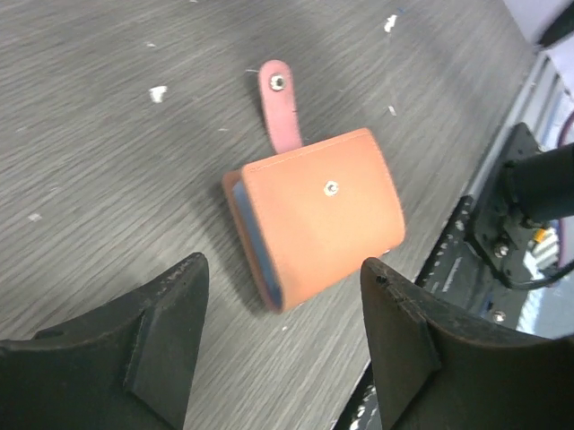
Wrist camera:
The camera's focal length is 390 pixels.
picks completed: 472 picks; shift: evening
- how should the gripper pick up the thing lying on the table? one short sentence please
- grip it gently across its body rather than by the loose strap, so it doesn't swing or get creased.
- How far back from the holder at 282,278 is the spot at 395,162 along the optical axis?
- About 4.3 inches.
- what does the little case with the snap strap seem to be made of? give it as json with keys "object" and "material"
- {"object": "case with snap strap", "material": "leather or faux leather"}
- The spot at 445,297 closer than the spot at 191,209? Answer yes or no.
- No.
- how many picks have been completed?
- 472 picks
- Depth of the spot at 250,296 from the viewer?
- About 7.7 inches.
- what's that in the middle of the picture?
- a small wallet or card case
- Am I right that the spot at 345,193 is closer to the camera than the spot at 452,189, or not? Answer yes or no.
- Yes.
